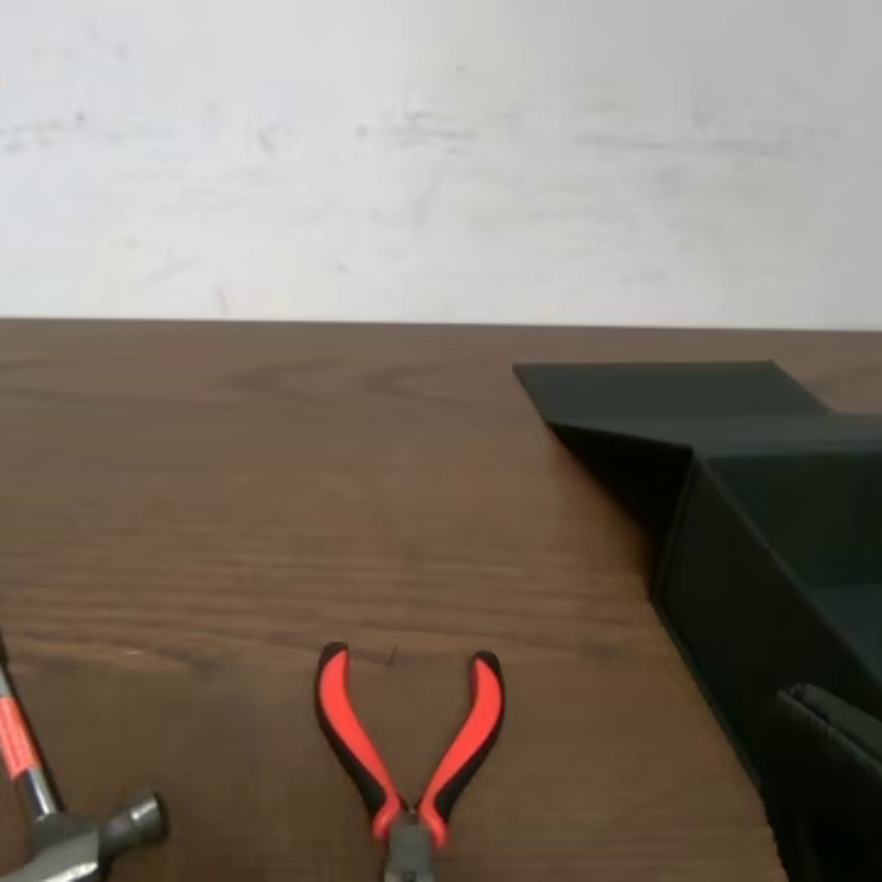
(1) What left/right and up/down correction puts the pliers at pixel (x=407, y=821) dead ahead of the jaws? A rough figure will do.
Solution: 1 centimeter right / 15 centimeters down
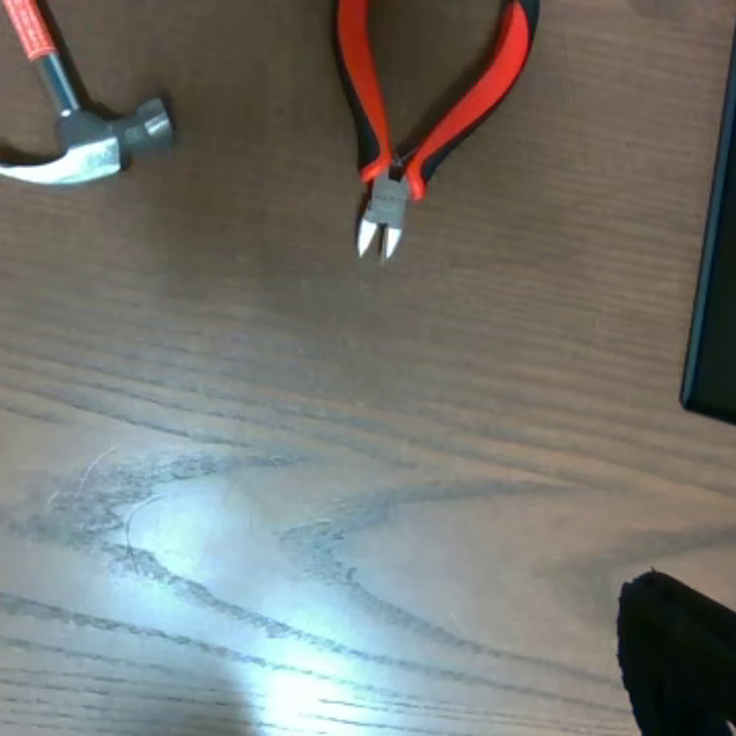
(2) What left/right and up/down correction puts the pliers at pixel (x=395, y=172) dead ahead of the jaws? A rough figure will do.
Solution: 3 centimeters right / 3 centimeters up
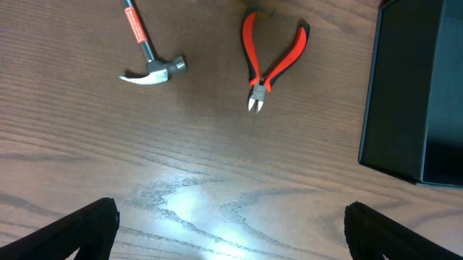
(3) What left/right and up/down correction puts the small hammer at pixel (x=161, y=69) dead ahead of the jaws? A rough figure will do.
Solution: 7 centimeters left / 2 centimeters up
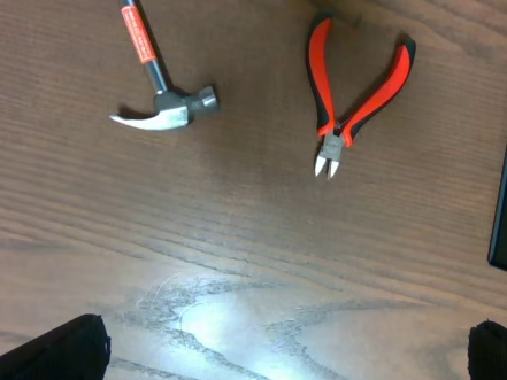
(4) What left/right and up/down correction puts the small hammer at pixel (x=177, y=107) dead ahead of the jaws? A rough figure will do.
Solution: 7 centimeters left / 3 centimeters up
